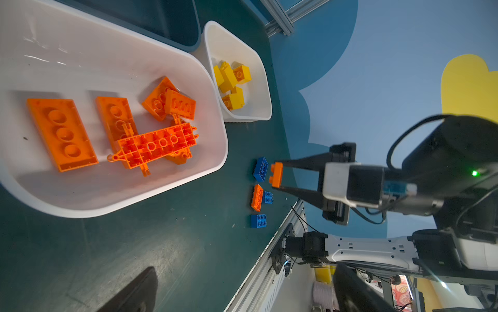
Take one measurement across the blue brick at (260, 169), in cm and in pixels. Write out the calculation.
True span: about 7.0 cm
Edges: (257, 180), (264, 157)
Span in the image = sqrt((264 - 257)^2 + (180 - 157)^2) = 24 px
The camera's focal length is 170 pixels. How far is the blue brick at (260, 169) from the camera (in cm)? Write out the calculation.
Distance from the camera = focal length * true span / span in the image = 170 * 7.0 / 24 = 49.6 cm
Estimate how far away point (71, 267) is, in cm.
17.5
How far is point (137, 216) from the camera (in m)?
0.23
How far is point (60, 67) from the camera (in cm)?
18.1
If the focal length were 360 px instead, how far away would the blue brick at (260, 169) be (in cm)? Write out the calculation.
Distance from the camera = focal length * true span / span in the image = 360 * 7.0 / 24 = 105.0 cm
